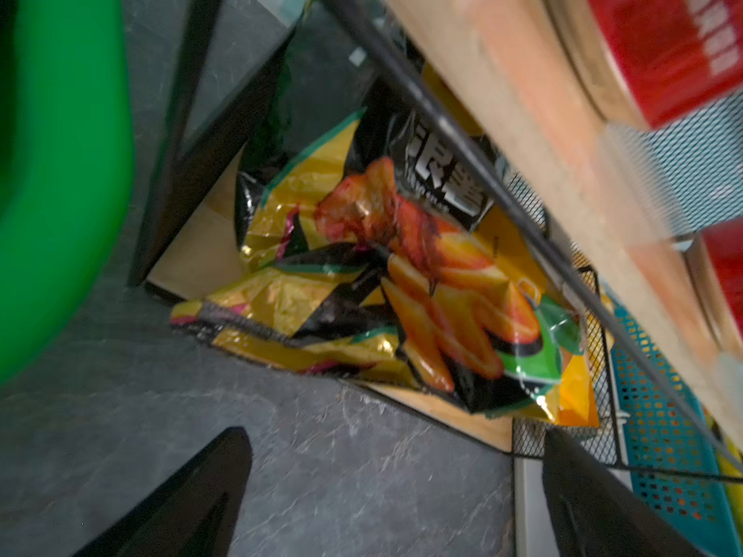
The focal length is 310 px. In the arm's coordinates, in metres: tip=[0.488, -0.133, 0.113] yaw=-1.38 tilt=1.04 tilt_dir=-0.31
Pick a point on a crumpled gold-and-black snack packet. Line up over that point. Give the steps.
Crumpled gold-and-black snack packet: at (376, 289)
Where the gripper would land: (271, 431)
Error right in the image ≈ -0.011 m, ignoring height (the point only appears right of the landing spot because of the viewpoint)
Error up in the image ≈ 0.043 m
Image right, in the arm's axes = (cos(yaw), sin(yaw)) = (cos(-1.38), sin(-1.38)) = (0.190, -0.982)
Image up, in the arm's axes = (-sin(yaw), cos(yaw)) = (0.982, 0.190)
Move = error right · image right + error up · image up = -0.011 · (0.190, -0.982) + 0.043 · (0.982, 0.190) = (0.040, 0.019) m
Goal = tip + move = (0.488, -0.133) + (0.040, 0.019) = (0.528, -0.114) m
Distance to move = √(0.040² + 0.019²) = 0.044 m
Lined up already (within 0.02 m)? 0.044 ≥ 0.02, so no
